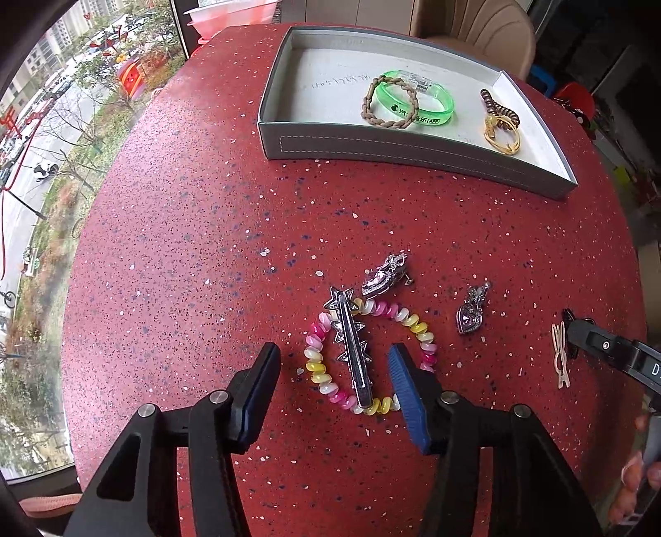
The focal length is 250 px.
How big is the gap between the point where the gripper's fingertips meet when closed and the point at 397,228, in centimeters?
7.6

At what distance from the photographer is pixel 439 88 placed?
175 millimetres

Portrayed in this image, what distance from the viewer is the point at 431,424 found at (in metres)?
0.07

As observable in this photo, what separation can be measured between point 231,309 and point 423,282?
0.338ft

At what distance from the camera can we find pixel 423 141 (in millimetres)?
128

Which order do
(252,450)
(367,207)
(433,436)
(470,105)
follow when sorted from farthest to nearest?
(470,105), (367,207), (252,450), (433,436)

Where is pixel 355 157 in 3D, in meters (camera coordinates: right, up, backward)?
(0.014, 0.079, -0.148)

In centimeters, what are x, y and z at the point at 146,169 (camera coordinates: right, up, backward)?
(-14.3, 8.6, -14.1)

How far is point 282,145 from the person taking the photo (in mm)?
134

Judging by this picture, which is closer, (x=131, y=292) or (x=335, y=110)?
(x=131, y=292)

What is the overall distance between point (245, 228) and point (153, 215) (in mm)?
70

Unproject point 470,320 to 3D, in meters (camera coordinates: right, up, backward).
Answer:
(0.076, -0.022, -0.127)

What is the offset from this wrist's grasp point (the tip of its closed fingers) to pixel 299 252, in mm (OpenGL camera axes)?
(-18, 50, -3)

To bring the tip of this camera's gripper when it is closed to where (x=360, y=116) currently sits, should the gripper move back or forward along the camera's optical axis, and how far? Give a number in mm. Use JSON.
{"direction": "forward", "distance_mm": 30}

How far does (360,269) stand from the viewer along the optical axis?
13.3cm

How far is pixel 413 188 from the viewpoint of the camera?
0.15 metres

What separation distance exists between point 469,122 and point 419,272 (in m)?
0.17

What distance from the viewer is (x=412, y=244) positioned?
0.14m

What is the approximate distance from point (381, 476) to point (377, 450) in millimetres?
18

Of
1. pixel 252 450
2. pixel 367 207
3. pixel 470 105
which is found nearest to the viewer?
pixel 252 450

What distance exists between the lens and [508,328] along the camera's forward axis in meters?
0.13

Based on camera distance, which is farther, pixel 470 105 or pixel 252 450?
pixel 470 105

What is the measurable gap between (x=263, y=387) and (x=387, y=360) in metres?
0.06

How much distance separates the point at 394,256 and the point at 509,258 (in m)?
0.09

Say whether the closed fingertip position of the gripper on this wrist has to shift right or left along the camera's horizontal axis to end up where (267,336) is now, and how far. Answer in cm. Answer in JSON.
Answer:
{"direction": "left", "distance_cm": 3.2}

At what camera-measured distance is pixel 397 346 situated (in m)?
0.11

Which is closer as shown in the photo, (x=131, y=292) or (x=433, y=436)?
(x=433, y=436)
